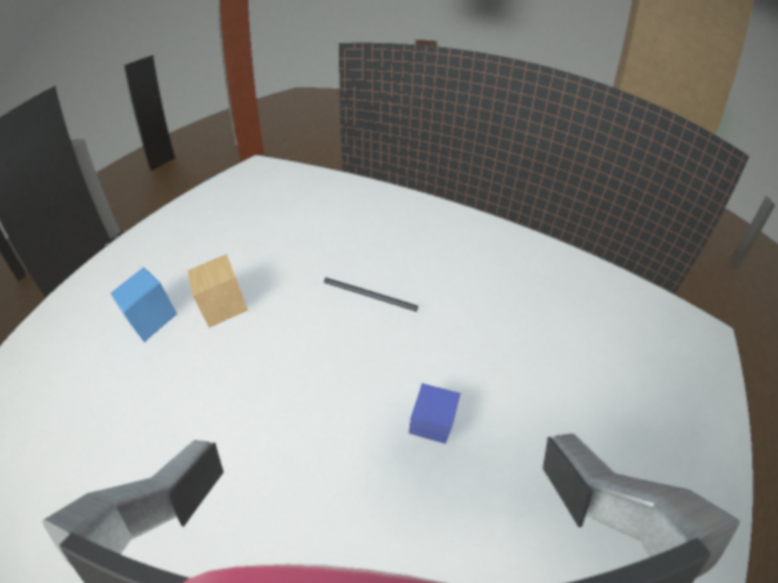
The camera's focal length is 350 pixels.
* **lateral correction for the cube at (144, 303):** left
* **claw tip to the block at (216, 290) distance:** 7.9 in
* **gripper advance to level with the spot at pixel (214, 221):** 11.4 in
* **the driver bit L/R of the fingertips:** left
* **fingertip closer (the block at (434, 413) or the spot at pixel (709, 377)):** the block at (434, 413)
